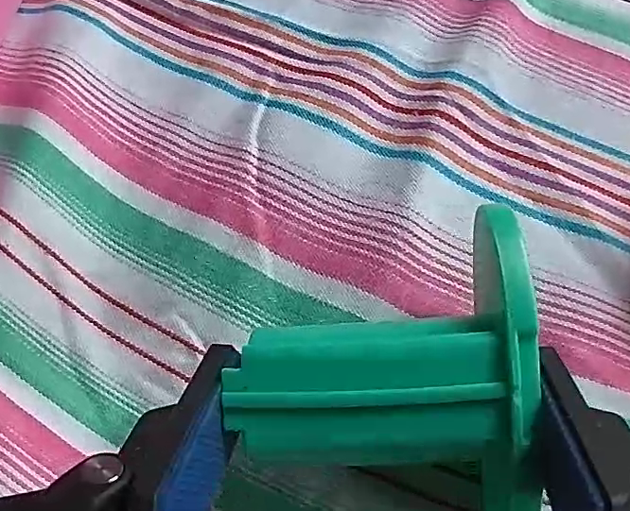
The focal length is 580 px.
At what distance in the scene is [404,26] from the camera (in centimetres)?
17.4

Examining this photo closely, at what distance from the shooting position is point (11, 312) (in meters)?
0.136

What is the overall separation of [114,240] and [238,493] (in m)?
0.074

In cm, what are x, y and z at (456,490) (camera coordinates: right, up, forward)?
(3.1, -5.5, 12.3)

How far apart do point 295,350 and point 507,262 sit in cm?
4.3

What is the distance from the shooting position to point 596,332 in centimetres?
13.4

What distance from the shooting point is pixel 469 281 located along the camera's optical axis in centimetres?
14.3

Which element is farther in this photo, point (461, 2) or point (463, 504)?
point (461, 2)

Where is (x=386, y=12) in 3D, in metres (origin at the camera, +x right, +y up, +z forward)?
(0.022, 0.079, 0.176)

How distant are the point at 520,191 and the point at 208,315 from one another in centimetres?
8.9

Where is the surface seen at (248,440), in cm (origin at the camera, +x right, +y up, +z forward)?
(-1.3, -3.5, 10.5)

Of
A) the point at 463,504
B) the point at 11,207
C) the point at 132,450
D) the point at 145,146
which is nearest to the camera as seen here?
the point at 132,450

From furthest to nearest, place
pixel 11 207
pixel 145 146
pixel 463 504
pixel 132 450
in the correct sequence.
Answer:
pixel 145 146
pixel 11 207
pixel 463 504
pixel 132 450

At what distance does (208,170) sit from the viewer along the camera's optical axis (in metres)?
0.159

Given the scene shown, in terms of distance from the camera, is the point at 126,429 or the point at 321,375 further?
the point at 126,429

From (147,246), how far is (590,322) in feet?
0.386

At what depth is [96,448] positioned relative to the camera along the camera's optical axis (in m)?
0.131

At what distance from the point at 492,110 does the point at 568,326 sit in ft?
0.220

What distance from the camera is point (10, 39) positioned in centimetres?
18.8

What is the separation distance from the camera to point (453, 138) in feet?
0.516

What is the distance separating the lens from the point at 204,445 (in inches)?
3.80

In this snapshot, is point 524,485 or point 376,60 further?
point 376,60

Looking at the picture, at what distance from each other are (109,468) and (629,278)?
0.431ft
